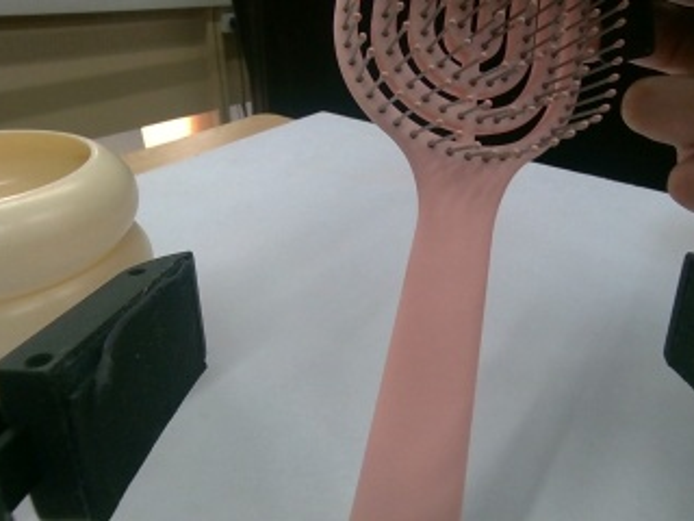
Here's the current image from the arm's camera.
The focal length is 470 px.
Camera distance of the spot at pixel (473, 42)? The camera sees the spot at pixel (473, 42) at a depth of 11.5 cm.
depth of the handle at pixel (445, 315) Looking through the camera, the handle at pixel (445, 315) is about 12.1 cm away.
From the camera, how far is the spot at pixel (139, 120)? The spot at pixel (139, 120) has a depth from the camera of 161.2 cm.
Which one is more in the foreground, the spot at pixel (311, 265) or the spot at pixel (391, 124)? Out of the spot at pixel (311, 265) and the spot at pixel (391, 124), closest to the camera is the spot at pixel (391, 124).
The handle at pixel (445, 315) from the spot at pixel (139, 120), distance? The handle at pixel (445, 315) and the spot at pixel (139, 120) are 171.7 cm apart.
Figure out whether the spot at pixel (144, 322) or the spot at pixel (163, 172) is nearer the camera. Comparing how far the spot at pixel (163, 172) and the spot at pixel (144, 322) are from the camera, the nearer is the spot at pixel (144, 322).
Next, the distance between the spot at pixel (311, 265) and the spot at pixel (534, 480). As the crow flies, the spot at pixel (311, 265) to the spot at pixel (534, 480) is 18.4 cm.
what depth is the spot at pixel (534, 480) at From where the picture was taken, the spot at pixel (534, 480) is about 18.5 cm away.
